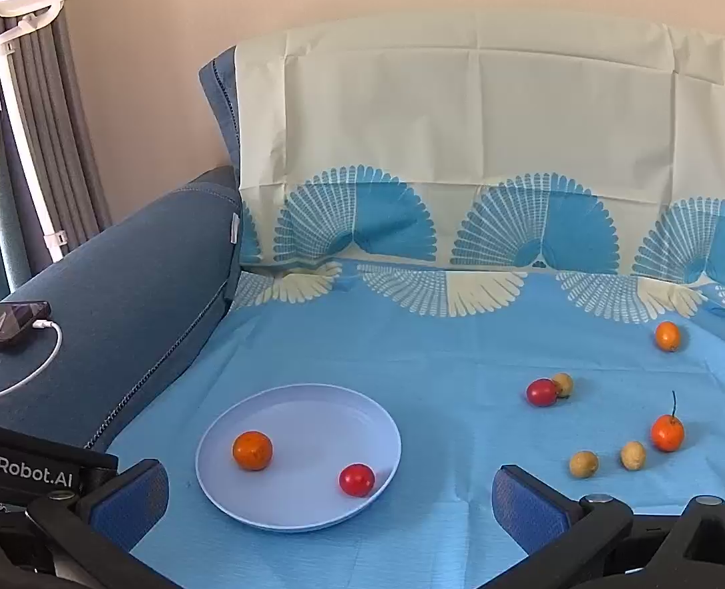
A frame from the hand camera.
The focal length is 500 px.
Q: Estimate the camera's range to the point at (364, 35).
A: 72.0 cm
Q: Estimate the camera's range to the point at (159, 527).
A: 39.2 cm
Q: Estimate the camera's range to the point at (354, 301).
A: 74.6 cm
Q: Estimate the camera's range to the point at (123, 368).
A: 51.8 cm
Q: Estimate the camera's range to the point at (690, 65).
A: 61.1 cm
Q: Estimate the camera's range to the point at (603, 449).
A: 44.8 cm
